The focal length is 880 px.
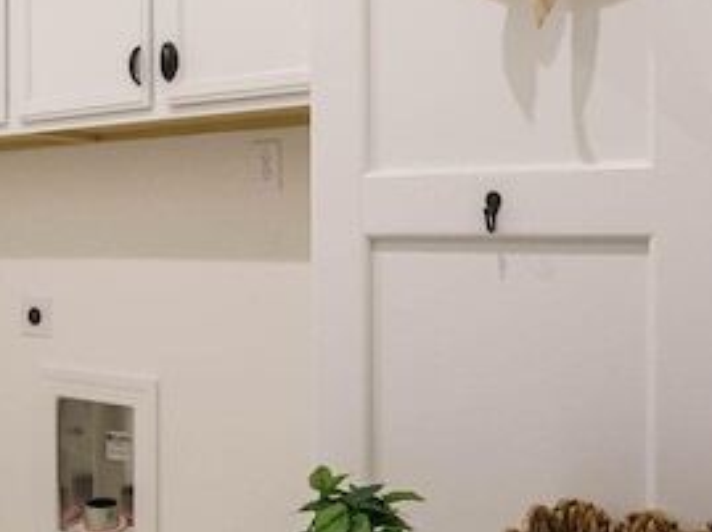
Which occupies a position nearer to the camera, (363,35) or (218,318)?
(363,35)

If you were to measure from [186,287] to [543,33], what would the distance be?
4.03ft

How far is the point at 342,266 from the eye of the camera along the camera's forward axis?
4.66 ft

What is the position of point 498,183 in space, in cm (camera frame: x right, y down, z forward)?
(20, -12, 131)

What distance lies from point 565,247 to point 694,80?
0.27 metres

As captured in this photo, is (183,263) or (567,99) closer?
(567,99)

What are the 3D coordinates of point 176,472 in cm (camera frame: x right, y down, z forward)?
(-48, 54, 226)

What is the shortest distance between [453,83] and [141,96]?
83 cm

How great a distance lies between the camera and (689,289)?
3.99 feet

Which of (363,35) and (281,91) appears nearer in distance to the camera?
(363,35)

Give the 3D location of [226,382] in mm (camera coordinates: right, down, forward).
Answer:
(-331, 290, 2180)

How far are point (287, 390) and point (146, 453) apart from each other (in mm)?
479

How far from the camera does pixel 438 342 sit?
1.38 metres

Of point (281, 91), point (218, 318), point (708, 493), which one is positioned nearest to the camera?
point (708, 493)

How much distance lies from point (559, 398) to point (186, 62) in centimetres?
104

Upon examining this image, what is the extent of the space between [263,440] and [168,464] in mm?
318

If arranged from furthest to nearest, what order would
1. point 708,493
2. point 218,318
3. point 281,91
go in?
1. point 218,318
2. point 281,91
3. point 708,493

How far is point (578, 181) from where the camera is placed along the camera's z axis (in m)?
1.27

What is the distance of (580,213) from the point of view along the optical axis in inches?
50.0

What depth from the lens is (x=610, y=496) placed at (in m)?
1.28

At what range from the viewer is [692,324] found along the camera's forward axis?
1217 millimetres

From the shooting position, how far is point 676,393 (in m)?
1.23

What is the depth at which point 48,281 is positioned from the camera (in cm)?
244
